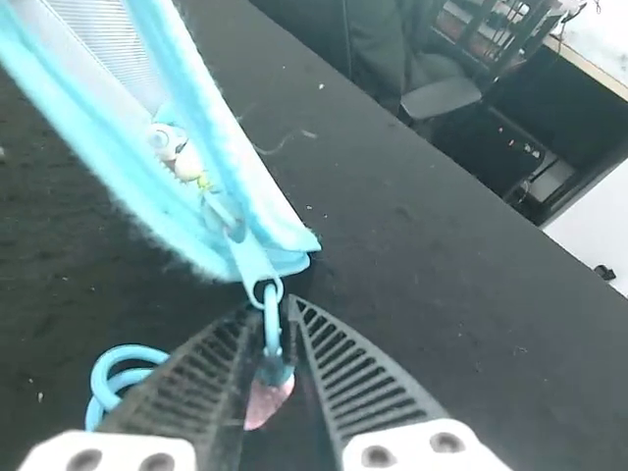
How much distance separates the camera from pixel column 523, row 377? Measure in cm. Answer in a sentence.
Pixel column 523, row 377 lies at roughly 28.7 centimeters from the camera.
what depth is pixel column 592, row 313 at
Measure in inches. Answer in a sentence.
Pixel column 592, row 313 sits 14.1 inches from the camera.
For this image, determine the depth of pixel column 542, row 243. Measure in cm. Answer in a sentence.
The camera is separated from pixel column 542, row 243 by 39.7 centimeters.
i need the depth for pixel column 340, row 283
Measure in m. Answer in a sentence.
Pixel column 340, row 283 is at a depth of 0.280 meters.
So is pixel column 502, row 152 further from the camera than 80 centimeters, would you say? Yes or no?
Yes
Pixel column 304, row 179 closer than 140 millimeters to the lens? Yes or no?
No
